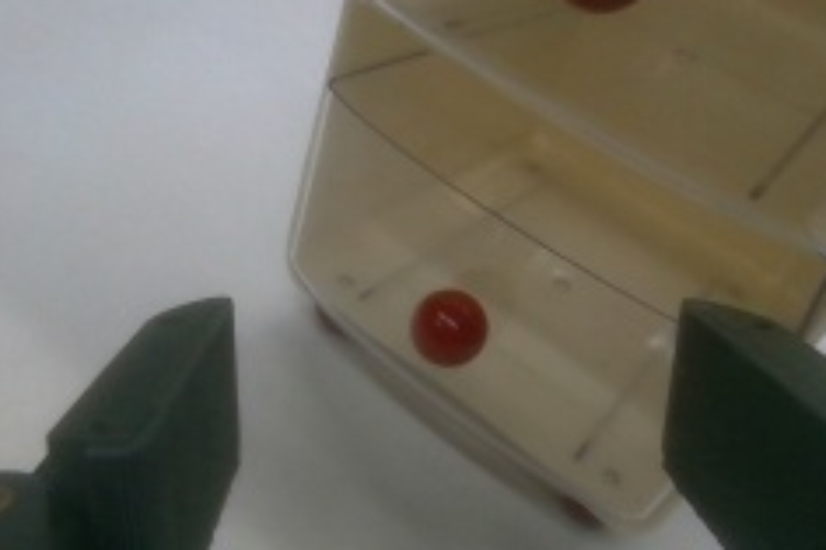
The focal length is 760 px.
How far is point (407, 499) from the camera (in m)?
0.203
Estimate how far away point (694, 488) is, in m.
0.093
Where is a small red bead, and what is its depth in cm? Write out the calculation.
Location: (449, 324)
Opposite edges: (414, 329), (488, 329)
Size in pixels = 488 − 414 = 74 px
True size ≈ 1.6 cm
Distance = focal length × true size ÷ size in pixels = 760 × 1.6 ÷ 74 = 16.4 cm
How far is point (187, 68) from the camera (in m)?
0.347
